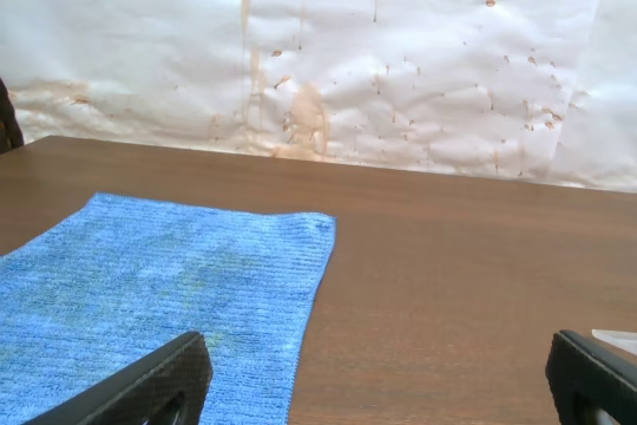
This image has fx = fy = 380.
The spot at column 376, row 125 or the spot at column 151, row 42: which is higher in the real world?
The spot at column 151, row 42.

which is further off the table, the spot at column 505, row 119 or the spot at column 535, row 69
The spot at column 535, row 69.

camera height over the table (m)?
0.251 m.

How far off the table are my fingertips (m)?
0.171 m.

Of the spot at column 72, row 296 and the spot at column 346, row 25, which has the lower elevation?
The spot at column 72, row 296.

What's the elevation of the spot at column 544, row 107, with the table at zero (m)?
0.117 m.

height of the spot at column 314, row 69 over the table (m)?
0.137 m.

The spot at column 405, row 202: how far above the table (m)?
0.000 m.

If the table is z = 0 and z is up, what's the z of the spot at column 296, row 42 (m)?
0.171 m.

